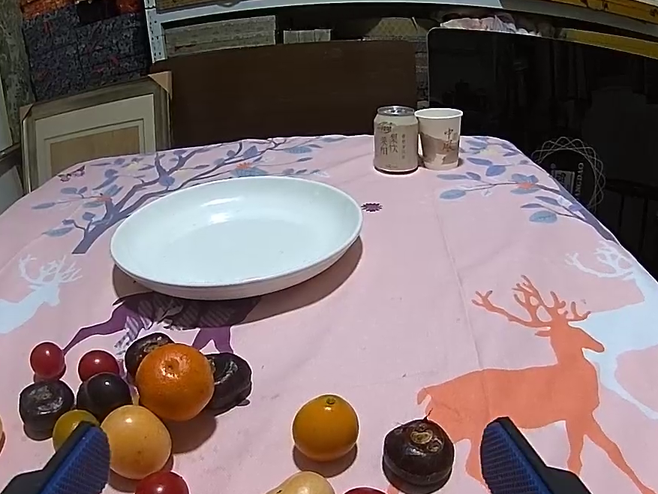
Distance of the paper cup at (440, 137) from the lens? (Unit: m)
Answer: About 0.622 metres
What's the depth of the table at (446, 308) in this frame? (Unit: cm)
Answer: About 37.0 centimetres
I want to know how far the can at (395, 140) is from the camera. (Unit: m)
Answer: About 0.621 metres
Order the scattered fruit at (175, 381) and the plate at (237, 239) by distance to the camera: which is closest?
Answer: The scattered fruit
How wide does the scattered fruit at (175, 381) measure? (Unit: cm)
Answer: About 4.6 centimetres
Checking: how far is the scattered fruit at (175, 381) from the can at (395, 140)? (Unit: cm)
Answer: About 49.8 centimetres
